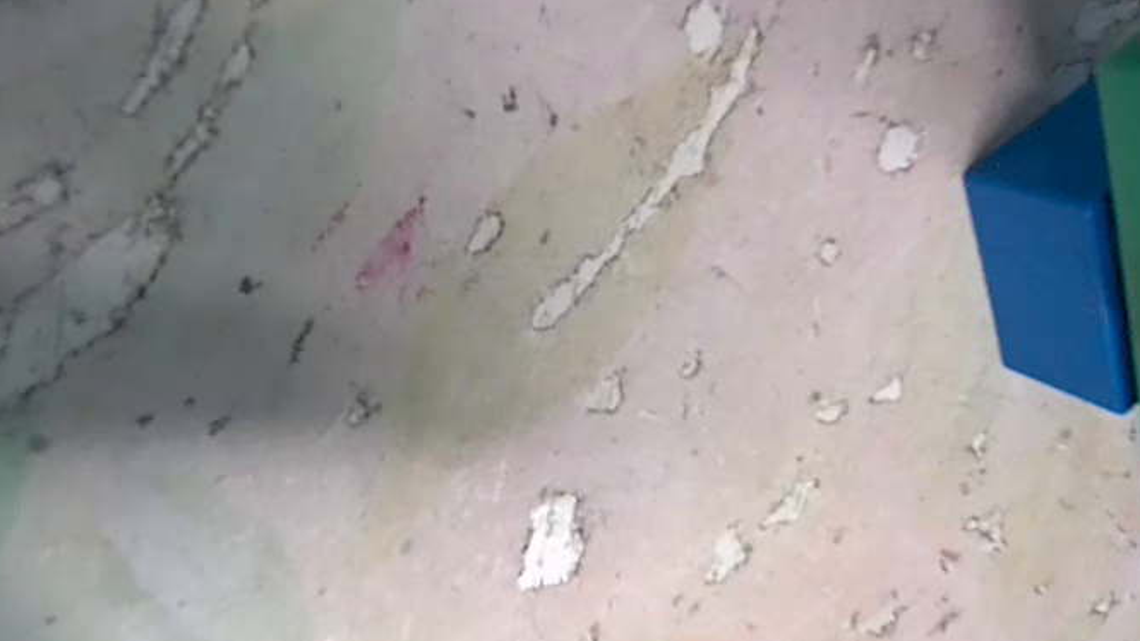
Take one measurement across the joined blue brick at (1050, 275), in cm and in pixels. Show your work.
True size ≈ 3.4 cm
Edges: (1030, 125), (1066, 391)
Apparent size = sqrt((1066 - 1030)^2 + (391 - 125)^2) = 268 px
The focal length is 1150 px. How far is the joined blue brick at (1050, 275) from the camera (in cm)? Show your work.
Depth = focal length * true size / apparent size = 1150 * 3.4 / 268 = 14.6 cm
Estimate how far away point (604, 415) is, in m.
0.137
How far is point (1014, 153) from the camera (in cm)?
14.9
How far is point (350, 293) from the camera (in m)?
0.118
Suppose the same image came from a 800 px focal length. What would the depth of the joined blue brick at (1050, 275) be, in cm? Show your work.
Depth = focal length * true size / apparent size = 800 * 3.4 / 268 = 10.1 cm
